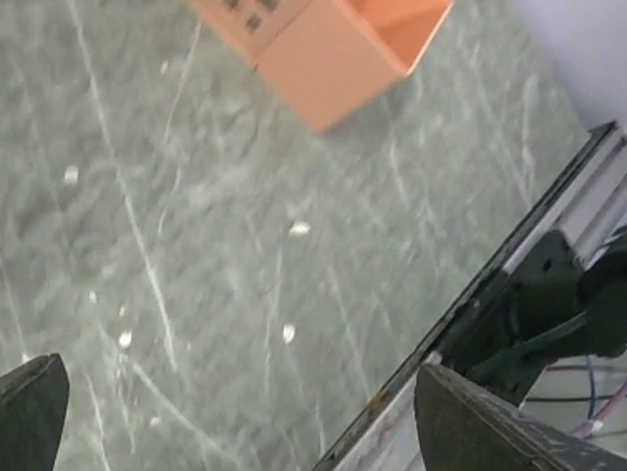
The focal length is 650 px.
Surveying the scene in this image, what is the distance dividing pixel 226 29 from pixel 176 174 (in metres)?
0.110

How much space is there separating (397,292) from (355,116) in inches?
5.22

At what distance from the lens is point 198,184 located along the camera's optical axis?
39.4cm

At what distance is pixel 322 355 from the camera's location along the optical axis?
1.360 feet

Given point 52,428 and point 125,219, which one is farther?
point 125,219

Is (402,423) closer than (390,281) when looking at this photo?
Yes

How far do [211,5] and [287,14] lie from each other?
56 mm

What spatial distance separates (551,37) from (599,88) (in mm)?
76

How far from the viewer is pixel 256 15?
41.4 cm

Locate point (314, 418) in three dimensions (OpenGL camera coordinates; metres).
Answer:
(0.000, -0.114, -0.397)

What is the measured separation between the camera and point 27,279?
317 mm

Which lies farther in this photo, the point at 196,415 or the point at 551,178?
the point at 551,178

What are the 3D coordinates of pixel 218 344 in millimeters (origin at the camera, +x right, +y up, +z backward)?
(-56, -63, -372)

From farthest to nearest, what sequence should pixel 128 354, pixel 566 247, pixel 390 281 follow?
pixel 566 247 → pixel 390 281 → pixel 128 354

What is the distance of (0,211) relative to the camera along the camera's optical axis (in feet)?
1.048

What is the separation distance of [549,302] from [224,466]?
0.887ft

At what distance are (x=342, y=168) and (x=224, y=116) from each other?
0.095 metres

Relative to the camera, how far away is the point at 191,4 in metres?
0.428

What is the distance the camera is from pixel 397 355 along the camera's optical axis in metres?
0.452

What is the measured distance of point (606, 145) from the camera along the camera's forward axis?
0.694 metres

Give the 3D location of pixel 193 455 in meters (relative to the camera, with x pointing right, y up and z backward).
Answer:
(-0.066, -0.121, -0.343)

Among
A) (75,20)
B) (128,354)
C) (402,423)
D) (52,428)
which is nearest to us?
(52,428)

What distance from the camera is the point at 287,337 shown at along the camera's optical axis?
402 millimetres
